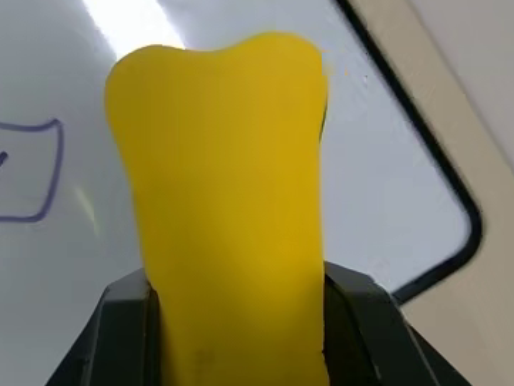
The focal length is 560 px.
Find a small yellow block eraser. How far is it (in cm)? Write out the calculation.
Pixel: (215, 128)
Endpoints: (142, 257), (321, 246)
Apparent span = sqrt((321 - 142)^2 + (257 - 246)^2) = 179 px
Physical span: about 2.7 cm
Depth = focal length * physical span / apparent span = 560 * 2.7 / 179 = 8.4 cm
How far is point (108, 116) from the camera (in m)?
0.085
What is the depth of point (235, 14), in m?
0.165
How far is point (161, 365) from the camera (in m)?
0.082
